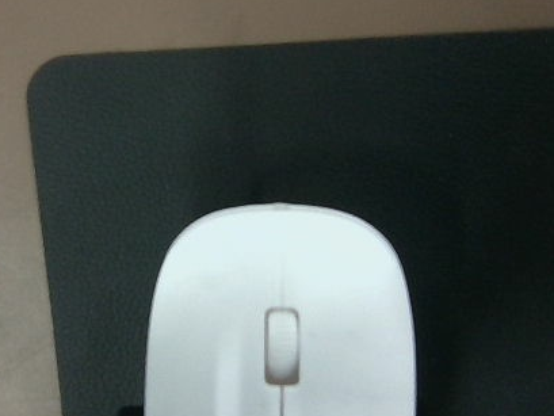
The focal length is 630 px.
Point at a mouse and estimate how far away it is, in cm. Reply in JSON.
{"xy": [281, 377], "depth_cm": 14.0}
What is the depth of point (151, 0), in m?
0.160
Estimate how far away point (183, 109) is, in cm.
16.5
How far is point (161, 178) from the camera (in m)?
0.168
